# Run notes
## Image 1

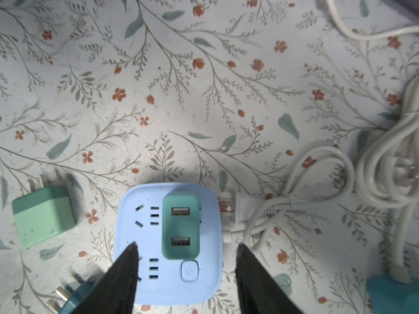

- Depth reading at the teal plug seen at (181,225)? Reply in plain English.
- Maybe 118 mm.
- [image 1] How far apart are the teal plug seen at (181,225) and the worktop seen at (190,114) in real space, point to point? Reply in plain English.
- That's roughly 129 mm.
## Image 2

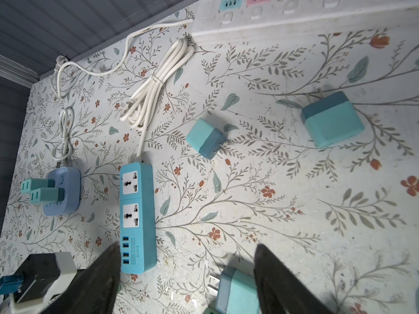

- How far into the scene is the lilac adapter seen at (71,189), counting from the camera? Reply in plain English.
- The lilac adapter seen at (71,189) sits about 350 mm away.
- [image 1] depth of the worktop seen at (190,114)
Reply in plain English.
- Depth: 210 mm.
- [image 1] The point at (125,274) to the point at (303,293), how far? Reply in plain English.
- I get 200 mm.
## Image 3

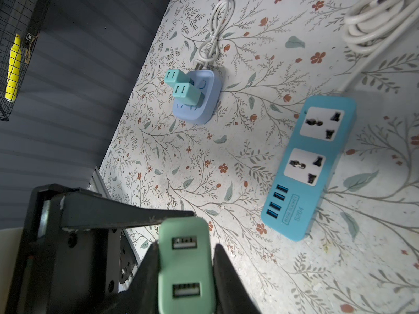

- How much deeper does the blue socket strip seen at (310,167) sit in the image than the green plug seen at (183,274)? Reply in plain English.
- About 138 mm further away.
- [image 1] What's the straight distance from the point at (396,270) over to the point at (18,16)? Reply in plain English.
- Around 529 mm.
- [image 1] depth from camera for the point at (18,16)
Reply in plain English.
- Around 201 mm.
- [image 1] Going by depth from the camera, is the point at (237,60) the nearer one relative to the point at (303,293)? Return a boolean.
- false
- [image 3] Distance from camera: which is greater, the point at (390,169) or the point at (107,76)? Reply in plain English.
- The point at (107,76), it's more distant.
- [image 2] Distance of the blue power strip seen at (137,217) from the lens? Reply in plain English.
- Approximately 267 mm.
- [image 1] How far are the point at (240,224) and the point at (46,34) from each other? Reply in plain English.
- Approximately 330 mm.
